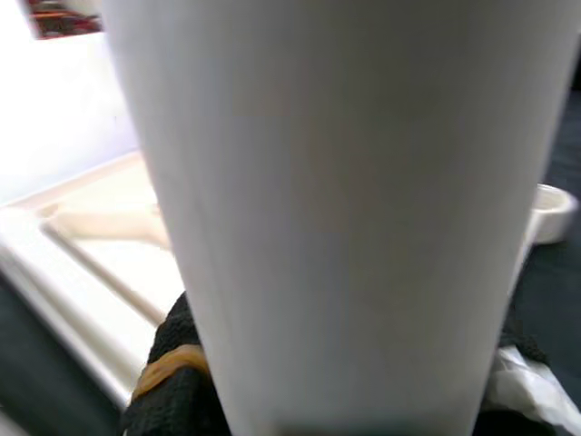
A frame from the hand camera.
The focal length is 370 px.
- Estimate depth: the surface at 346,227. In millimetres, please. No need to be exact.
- 50 mm
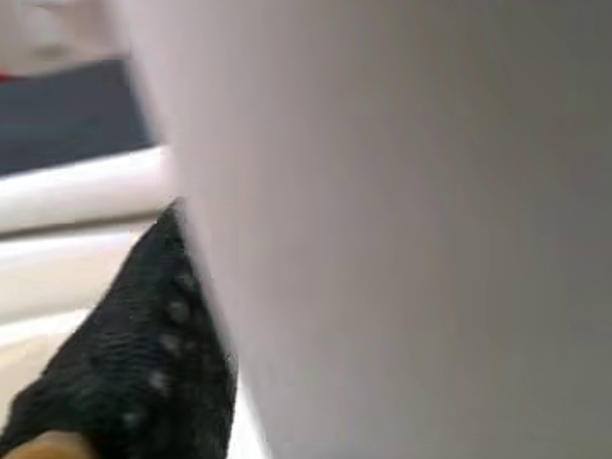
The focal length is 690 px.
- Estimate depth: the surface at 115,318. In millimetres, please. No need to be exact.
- 67 mm
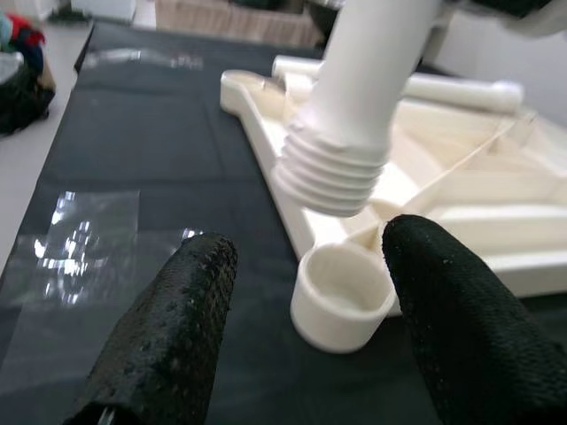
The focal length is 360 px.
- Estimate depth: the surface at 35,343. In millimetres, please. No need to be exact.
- 173 mm
